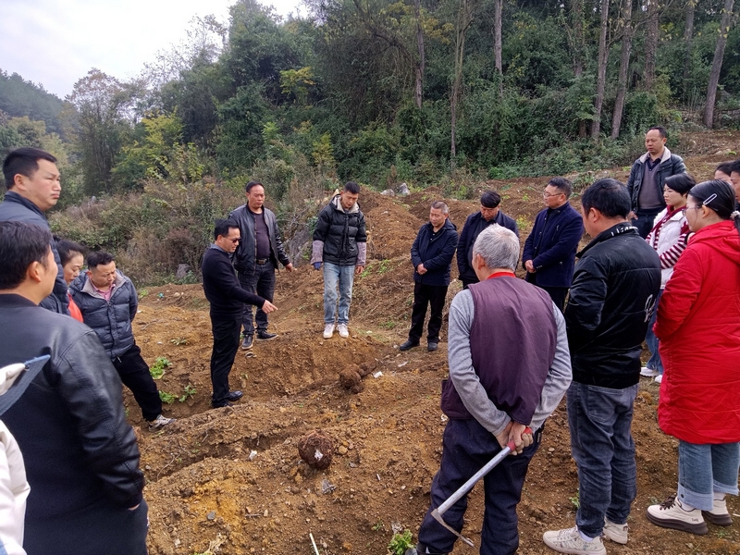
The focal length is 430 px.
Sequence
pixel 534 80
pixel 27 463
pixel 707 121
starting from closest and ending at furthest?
pixel 27 463 → pixel 707 121 → pixel 534 80

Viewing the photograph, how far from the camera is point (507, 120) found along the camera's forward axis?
17.3 metres

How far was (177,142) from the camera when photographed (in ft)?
79.3

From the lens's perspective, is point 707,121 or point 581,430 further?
point 707,121

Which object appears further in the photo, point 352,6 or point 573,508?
point 352,6

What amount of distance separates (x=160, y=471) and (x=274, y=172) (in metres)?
13.4

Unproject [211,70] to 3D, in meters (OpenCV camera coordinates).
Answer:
(-9.42, -12.28, 25.75)

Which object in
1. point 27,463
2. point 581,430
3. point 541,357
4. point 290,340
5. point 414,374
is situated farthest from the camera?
point 290,340

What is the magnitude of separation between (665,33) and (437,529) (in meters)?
23.2

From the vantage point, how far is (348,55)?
70.6 ft

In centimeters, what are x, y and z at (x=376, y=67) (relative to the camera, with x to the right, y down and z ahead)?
(34, -1022, 2114)

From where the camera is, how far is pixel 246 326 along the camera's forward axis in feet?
18.3

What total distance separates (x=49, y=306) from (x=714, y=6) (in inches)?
1027

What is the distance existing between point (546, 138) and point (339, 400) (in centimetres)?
1545

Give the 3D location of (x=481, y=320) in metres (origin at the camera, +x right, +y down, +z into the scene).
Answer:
(0.50, 0.19, 1.96)

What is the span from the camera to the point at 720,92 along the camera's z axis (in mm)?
16328

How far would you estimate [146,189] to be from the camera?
1612 centimetres

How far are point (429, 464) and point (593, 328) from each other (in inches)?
59.5

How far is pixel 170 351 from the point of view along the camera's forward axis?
19.7 feet

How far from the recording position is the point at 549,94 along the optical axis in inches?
667

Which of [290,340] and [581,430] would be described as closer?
[581,430]

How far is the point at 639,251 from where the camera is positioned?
7.28ft

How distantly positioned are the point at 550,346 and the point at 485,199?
2.80m
